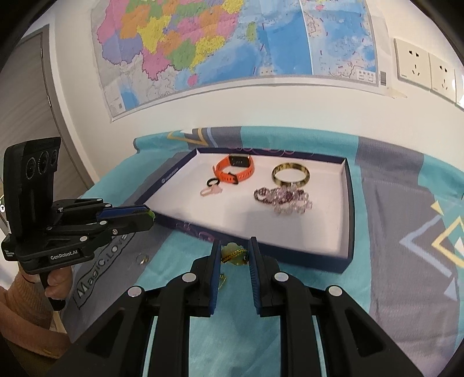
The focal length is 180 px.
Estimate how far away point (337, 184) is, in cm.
24.2
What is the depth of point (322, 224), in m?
0.196
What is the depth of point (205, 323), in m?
0.137
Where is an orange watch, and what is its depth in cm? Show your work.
Location: (232, 160)
Edge pixels: (217, 178), (252, 158)
Apparent size = √((252 - 217)² + (178 - 158)²) = 40 px
True size ≈ 6.9 cm
Depth = focal length · true size / apparent size = 180 · 6.9 / 40 = 31.1 cm
